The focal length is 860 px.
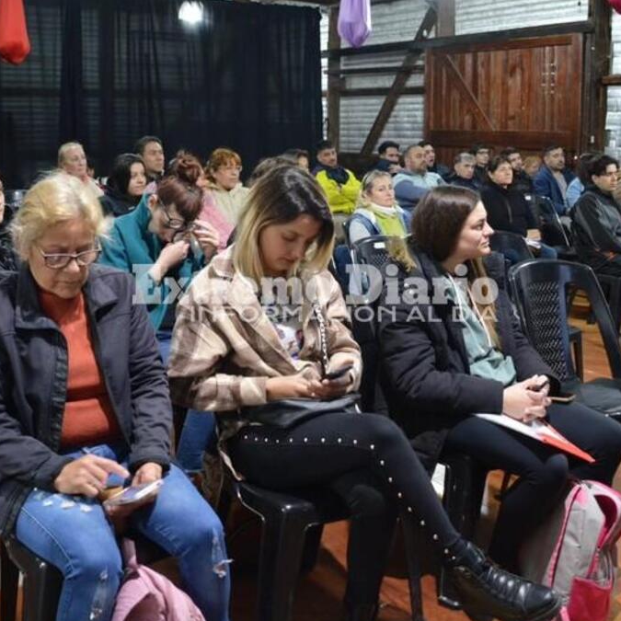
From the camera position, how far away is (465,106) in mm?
8941

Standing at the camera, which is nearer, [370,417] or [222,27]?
[370,417]

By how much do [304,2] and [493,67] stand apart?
104 inches

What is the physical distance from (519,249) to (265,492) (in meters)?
2.67

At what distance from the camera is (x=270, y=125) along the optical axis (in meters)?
9.98

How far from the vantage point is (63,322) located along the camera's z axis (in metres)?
1.84

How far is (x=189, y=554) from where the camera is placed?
1.71 metres

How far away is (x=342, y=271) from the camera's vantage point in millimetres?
4129

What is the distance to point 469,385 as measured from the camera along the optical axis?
7.31ft

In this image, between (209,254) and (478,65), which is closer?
(209,254)

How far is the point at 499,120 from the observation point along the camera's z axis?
8.66 m

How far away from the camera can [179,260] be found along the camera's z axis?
2829 millimetres

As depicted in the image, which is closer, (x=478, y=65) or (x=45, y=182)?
(x=45, y=182)

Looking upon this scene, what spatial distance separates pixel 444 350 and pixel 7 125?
23.9 ft

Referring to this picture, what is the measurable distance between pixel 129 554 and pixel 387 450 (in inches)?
22.5

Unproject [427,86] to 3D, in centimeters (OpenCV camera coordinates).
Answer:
(127, -245, 934)

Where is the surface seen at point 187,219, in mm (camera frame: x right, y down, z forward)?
(-405, -299, 2832)

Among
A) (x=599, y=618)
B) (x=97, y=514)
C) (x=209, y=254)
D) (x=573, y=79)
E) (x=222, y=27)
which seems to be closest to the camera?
(x=97, y=514)

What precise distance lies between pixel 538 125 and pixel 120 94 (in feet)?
14.0

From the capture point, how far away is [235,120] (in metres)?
9.76

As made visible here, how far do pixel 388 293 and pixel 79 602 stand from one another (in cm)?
115

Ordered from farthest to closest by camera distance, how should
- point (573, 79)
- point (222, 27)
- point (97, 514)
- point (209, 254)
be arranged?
1. point (222, 27)
2. point (573, 79)
3. point (209, 254)
4. point (97, 514)

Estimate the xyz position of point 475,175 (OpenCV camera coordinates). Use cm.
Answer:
(140, -115, 732)
